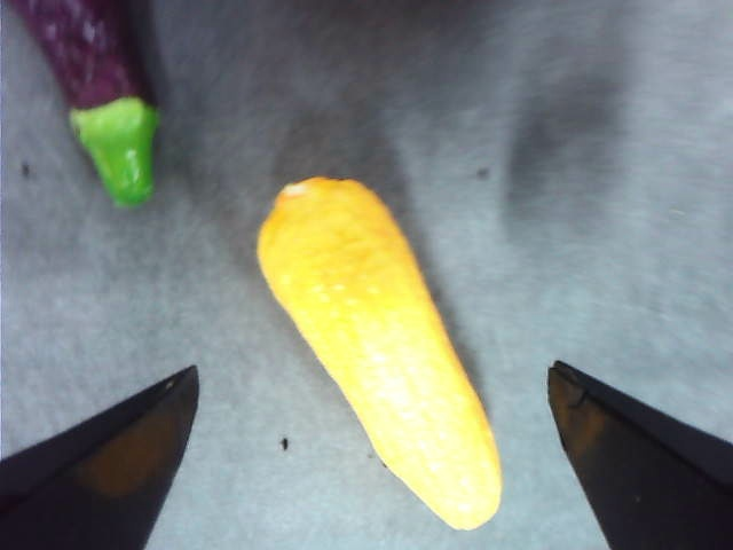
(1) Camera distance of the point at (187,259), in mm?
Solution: 175 mm, roughly.
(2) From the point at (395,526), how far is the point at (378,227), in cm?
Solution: Around 12.9 cm, point to point.
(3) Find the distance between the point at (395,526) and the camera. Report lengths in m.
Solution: 0.207 m or so.
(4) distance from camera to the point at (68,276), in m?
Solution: Somewhere near 0.170 m.
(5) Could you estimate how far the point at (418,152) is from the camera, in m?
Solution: I'd say 0.178 m.
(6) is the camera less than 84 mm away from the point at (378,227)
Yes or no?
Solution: No.
